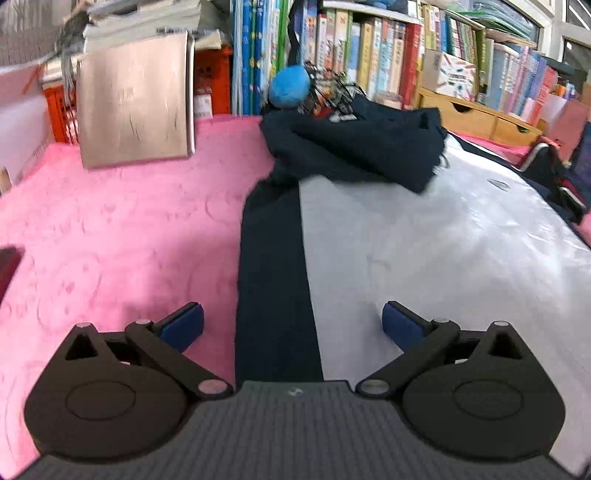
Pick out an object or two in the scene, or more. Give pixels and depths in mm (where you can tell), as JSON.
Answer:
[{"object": "pink blanket", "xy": [122, 222], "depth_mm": 210}, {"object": "brown cardboard sheet", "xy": [135, 100], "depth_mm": 258}, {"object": "orange crate", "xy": [61, 111]}, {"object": "blue ball", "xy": [290, 87], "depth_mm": 392}, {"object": "jacket", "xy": [369, 144], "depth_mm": 277}]

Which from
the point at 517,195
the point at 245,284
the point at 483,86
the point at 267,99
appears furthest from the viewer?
the point at 483,86

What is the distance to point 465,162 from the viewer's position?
34.1 centimetres

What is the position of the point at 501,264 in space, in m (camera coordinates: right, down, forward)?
(0.179, 0.020, 0.193)

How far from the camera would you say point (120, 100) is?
253 millimetres

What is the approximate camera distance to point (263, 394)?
59 mm

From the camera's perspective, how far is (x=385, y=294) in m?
0.163

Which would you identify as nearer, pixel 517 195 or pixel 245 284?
pixel 245 284

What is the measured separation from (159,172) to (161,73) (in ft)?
0.390

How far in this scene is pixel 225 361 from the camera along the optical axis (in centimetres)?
13.0

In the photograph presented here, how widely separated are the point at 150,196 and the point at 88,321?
14.5 centimetres

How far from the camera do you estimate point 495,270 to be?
0.187 metres

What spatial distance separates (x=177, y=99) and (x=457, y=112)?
539mm

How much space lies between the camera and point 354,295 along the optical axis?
0.159 meters

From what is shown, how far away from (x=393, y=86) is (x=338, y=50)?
137 millimetres

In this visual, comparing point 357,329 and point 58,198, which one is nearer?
point 357,329

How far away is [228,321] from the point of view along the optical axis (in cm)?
15.0

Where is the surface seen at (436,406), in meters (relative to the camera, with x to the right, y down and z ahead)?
(0.032, 0.037, 0.048)
